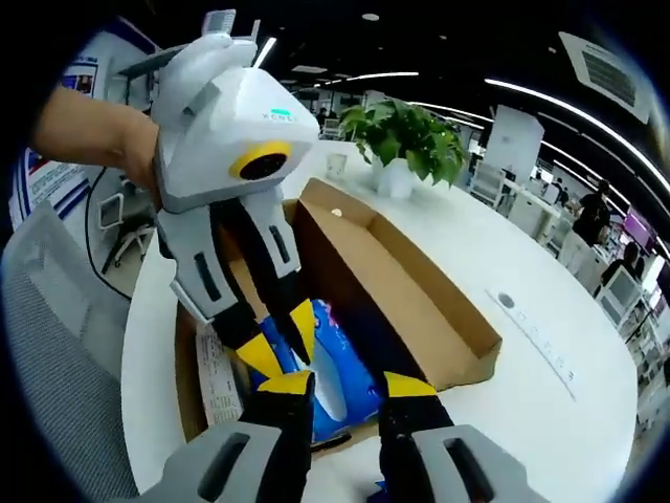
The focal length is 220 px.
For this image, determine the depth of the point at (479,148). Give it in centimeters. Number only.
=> 407.0
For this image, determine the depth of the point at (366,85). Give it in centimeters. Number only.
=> 452.7
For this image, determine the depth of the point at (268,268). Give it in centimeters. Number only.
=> 13.7
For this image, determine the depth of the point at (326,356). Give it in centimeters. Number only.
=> 17.1
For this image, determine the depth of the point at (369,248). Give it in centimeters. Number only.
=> 31.2
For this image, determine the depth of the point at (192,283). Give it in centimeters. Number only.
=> 9.3
